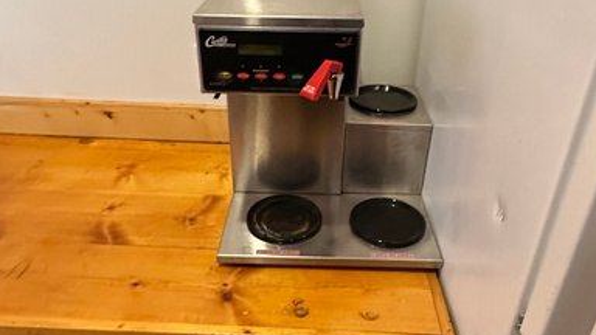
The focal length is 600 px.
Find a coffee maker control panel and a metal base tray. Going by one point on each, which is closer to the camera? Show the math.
Coffee maker control panel: pixel (273, 58), depth ≈ 91.0 cm
Metal base tray: pixel (325, 239), depth ≈ 107.6 cm
Comparison: 91.0 < 107.6
Answer: coffee maker control panel
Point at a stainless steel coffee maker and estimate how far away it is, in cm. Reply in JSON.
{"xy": [298, 123], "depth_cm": 110.3}
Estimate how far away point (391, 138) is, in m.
1.127
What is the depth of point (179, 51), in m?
1.335
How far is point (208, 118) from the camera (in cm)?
139.9
